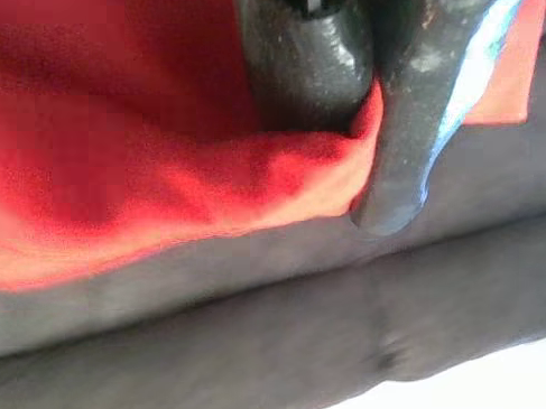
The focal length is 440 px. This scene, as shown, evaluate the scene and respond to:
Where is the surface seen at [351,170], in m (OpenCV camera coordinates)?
(0.012, -0.005, 0.064)

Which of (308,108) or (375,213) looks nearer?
(308,108)

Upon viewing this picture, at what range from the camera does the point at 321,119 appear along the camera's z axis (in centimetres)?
6.0

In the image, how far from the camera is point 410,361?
29.06 inches

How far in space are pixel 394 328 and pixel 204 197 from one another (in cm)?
73.1

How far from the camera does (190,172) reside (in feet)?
0.202

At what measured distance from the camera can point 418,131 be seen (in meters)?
0.062

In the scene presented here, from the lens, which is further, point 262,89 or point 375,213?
point 375,213

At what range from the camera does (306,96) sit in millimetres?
59

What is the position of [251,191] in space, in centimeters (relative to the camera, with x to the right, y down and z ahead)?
(-0.3, -0.2, 6.2)

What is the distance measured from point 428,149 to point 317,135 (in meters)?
0.017

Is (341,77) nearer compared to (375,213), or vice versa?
(341,77)

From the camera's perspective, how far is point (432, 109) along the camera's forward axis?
5.9cm

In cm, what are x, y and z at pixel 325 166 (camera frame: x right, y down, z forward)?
(0.7, -0.5, 6.1)

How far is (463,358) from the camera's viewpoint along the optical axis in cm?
75.4

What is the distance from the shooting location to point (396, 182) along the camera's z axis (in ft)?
0.232

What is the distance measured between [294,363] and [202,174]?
0.677 meters

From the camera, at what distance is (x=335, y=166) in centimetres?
6.1

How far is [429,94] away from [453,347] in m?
0.786

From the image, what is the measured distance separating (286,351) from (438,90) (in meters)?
0.673

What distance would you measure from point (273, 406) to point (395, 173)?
0.716 meters
